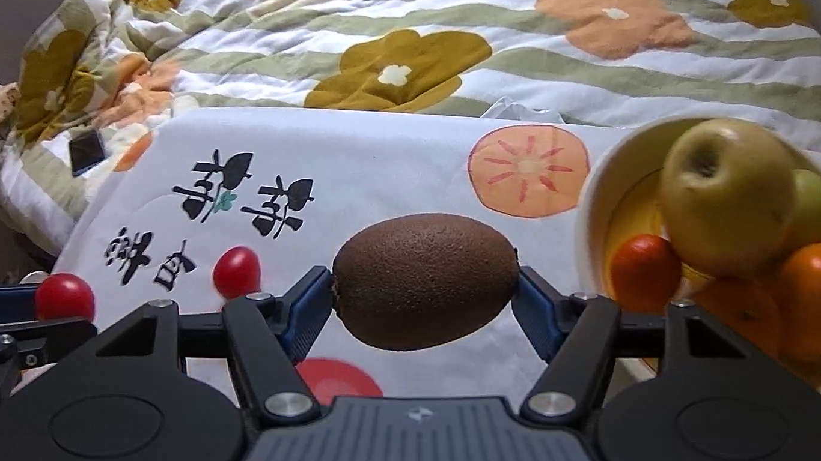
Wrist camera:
Operator: I need the width of the kiwi near 420,280. I need it in inches. Just the number.
Robot: 2.2
Operator: From where the camera stands, is the kiwi near 420,280 or the apple near 728,191 closer?
Robot: kiwi
Operator: Tell me the distance from the viewpoint to the bowl near 617,207. I need it in inches. Just the number.
Robot: 9.8
Operator: If you measured straight from the apple near 728,191 to the soft quilted blanket near 617,25 with a ruler, what would you get (inches)? Just the number.
Robot: 25.6
